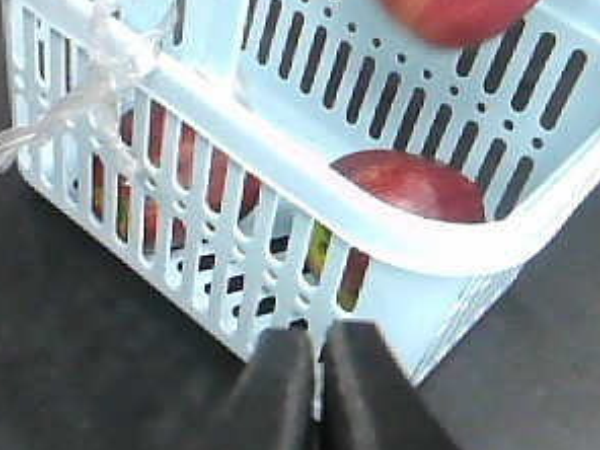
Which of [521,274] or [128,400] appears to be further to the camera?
[521,274]

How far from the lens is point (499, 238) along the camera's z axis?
32.0cm

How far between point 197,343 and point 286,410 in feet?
1.188

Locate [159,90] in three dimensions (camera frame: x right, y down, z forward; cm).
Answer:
(-5.0, -4.7, 35.0)

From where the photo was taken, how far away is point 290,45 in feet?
1.888

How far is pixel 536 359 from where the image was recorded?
0.488 metres

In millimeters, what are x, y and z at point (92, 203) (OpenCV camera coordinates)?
(-94, -10, 451)

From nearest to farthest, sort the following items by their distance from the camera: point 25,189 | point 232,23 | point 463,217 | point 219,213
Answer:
point 232,23, point 219,213, point 463,217, point 25,189

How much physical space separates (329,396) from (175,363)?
35.1 cm

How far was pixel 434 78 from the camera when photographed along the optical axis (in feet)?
1.642

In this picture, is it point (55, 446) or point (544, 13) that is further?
point (544, 13)

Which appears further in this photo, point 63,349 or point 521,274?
point 521,274

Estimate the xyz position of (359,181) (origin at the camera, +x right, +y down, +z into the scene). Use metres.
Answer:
(0.026, -0.019, 0.444)

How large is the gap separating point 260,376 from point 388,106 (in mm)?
462

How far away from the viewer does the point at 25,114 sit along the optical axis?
432mm

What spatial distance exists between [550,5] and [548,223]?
0.502 feet

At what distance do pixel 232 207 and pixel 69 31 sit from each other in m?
0.089

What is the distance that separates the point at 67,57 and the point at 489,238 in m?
0.185

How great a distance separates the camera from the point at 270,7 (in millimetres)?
577

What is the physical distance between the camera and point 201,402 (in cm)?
43.3

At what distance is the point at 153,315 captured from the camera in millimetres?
457

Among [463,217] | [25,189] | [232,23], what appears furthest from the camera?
[25,189]

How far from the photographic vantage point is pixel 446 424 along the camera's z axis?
45.3cm
